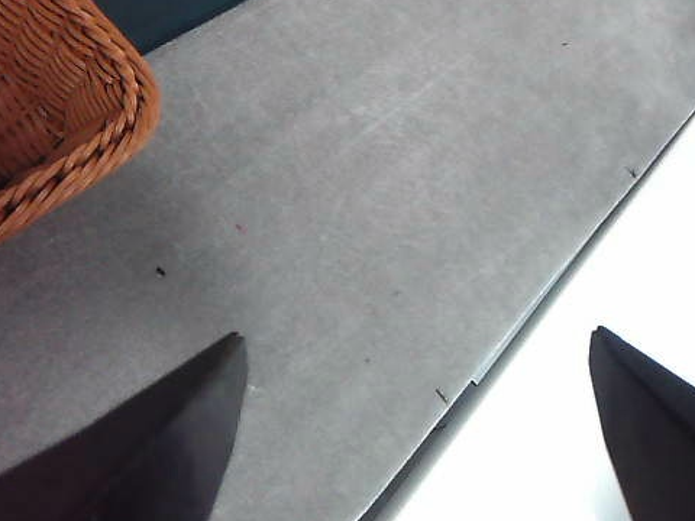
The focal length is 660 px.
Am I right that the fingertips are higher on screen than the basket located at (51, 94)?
no
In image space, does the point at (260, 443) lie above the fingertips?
no
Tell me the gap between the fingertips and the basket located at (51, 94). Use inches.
10.3 inches
